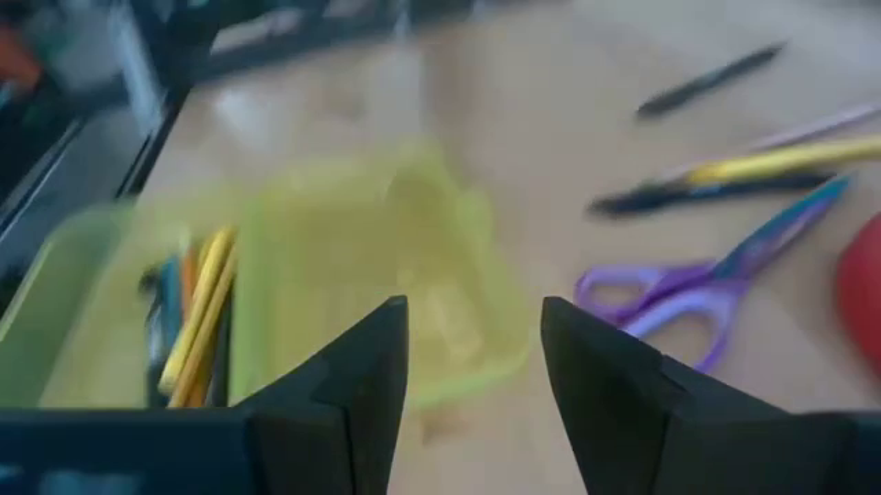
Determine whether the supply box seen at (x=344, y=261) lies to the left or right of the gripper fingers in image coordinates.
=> left
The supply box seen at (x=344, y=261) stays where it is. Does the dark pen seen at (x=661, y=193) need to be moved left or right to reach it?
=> left
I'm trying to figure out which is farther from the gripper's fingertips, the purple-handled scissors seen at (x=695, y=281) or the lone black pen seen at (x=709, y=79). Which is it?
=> lone black pen
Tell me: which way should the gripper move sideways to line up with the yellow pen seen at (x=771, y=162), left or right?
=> right
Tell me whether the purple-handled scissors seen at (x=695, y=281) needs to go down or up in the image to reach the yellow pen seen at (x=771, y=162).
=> up
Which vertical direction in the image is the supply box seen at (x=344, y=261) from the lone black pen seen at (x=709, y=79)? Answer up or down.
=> down
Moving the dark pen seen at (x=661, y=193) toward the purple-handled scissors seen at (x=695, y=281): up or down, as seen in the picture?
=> down
